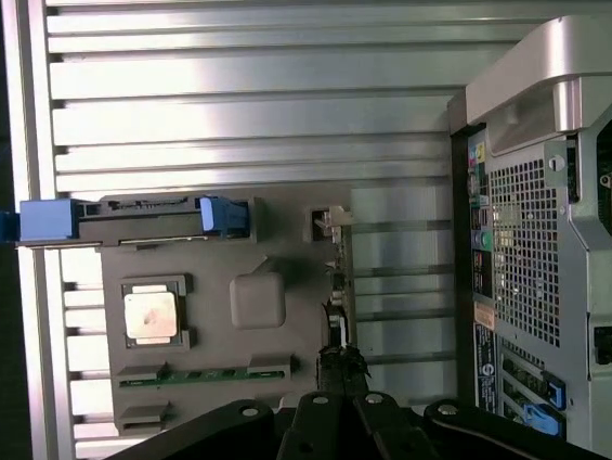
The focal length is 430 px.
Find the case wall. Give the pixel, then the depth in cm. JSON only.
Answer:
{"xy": [538, 221], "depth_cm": 25.6}

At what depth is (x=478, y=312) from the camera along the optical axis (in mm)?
354

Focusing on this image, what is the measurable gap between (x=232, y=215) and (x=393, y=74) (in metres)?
0.205

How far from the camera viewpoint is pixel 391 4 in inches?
14.70

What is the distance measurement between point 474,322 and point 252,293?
22.2cm

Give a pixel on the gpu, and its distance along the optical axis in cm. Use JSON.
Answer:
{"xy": [338, 286], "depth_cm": 30.4}

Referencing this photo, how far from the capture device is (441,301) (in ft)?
1.246

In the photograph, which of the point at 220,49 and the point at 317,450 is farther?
the point at 220,49

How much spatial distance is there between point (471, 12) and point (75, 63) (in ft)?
1.156

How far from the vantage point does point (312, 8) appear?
375mm

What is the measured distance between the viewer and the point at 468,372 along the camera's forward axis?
1.199 feet

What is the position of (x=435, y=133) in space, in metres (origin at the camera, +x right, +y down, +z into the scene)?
(0.116, -0.085, 0.376)

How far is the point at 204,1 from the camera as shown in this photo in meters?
0.377

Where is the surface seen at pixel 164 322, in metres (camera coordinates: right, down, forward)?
(-0.118, 0.077, 0.358)

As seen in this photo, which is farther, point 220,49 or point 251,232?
point 220,49

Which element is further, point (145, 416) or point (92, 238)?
point (145, 416)

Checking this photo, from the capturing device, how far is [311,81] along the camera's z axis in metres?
0.376

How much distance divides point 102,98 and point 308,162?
0.190 m

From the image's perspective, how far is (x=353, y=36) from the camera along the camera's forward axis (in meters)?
0.375
